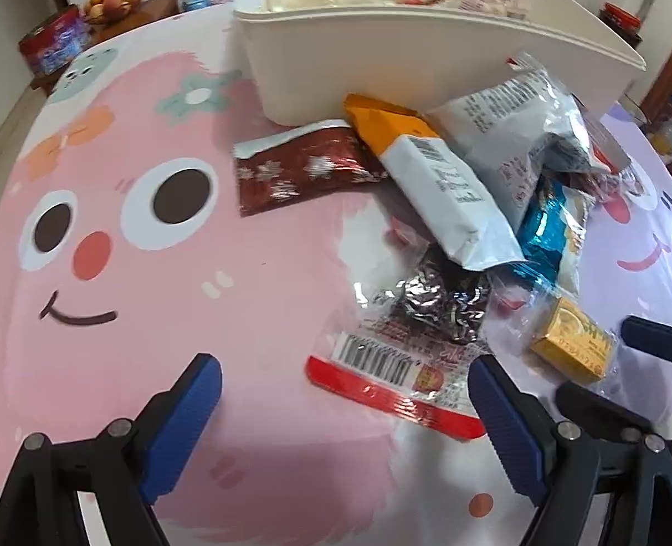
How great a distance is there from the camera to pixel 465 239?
136mm

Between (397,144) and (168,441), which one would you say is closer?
(168,441)

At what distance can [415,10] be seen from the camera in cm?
13.1

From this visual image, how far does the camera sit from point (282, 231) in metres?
0.18

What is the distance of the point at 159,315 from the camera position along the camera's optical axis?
157 mm

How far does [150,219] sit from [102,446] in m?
0.15

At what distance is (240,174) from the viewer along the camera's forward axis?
18.6 cm

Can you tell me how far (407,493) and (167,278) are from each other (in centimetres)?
15.7

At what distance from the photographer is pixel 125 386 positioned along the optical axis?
0.463 feet

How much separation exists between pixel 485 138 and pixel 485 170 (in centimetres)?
1.7

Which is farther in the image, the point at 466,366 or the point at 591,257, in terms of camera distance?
the point at 591,257

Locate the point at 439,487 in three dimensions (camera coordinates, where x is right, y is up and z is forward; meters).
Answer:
(0.045, -0.095, 0.124)

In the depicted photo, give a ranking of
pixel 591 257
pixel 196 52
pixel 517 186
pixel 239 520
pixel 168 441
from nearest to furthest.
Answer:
pixel 168 441 < pixel 239 520 < pixel 517 186 < pixel 591 257 < pixel 196 52

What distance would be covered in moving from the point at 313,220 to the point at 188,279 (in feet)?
0.24

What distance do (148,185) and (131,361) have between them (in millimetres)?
112

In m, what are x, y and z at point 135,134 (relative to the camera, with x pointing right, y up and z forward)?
(-0.155, 0.106, 0.214)

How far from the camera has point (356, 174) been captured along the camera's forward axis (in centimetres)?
17.7

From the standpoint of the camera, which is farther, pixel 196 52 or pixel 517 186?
pixel 196 52

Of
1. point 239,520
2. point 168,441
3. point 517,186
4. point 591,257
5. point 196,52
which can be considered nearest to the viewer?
point 168,441

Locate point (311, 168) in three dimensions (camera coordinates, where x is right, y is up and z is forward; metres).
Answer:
(-0.013, 0.056, 0.176)

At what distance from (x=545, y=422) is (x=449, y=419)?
0.07 m

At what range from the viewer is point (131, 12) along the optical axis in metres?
0.76

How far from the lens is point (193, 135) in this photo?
0.21m
